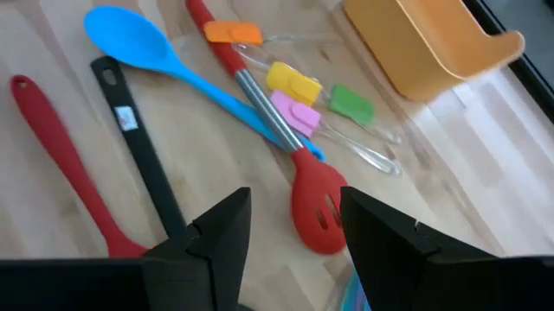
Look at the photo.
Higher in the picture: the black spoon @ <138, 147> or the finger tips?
the black spoon @ <138, 147>

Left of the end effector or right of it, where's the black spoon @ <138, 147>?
left

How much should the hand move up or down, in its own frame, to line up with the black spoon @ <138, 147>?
down: 28 millimeters

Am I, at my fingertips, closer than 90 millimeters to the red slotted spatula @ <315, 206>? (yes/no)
no

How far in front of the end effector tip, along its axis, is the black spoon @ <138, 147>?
151 millimeters

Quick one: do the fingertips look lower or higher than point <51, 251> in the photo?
higher

